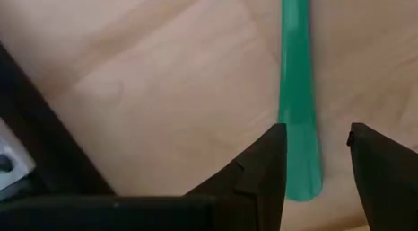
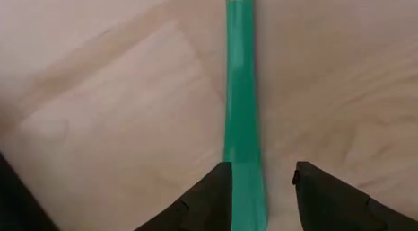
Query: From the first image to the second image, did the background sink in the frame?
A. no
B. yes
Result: B. yes
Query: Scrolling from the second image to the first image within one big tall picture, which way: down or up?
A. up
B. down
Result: B. down
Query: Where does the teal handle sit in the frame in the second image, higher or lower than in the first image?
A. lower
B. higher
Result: A. lower
